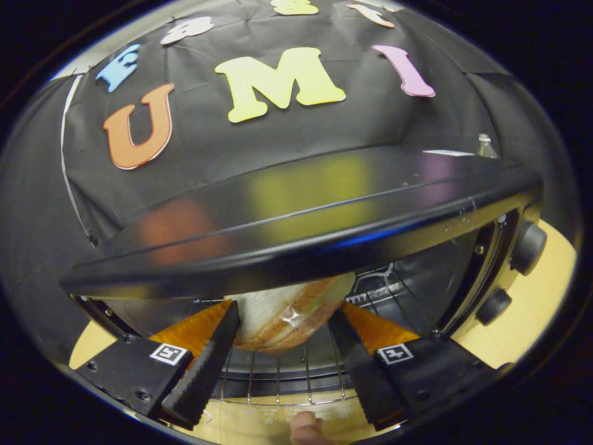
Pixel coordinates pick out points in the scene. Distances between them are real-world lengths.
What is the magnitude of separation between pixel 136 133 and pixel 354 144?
2.114ft

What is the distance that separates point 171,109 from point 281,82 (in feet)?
1.031

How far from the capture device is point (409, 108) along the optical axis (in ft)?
1.438

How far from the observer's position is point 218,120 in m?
0.422

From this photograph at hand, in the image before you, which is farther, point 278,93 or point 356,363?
point 278,93

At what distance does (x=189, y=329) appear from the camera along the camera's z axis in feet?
0.284

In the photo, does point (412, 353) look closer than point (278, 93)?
Yes

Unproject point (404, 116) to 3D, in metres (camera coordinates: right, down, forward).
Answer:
(0.336, -0.371, 0.452)

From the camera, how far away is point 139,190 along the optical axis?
450mm

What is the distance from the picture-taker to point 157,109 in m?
0.368

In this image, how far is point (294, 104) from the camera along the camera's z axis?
431 mm

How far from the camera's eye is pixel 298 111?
44.0 centimetres

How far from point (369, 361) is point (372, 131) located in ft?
1.890

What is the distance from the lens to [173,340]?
70mm

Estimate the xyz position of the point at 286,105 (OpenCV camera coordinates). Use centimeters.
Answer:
(-2.2, -34.5, 42.9)

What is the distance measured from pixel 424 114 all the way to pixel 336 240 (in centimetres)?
68.8

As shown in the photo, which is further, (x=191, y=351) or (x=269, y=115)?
(x=269, y=115)
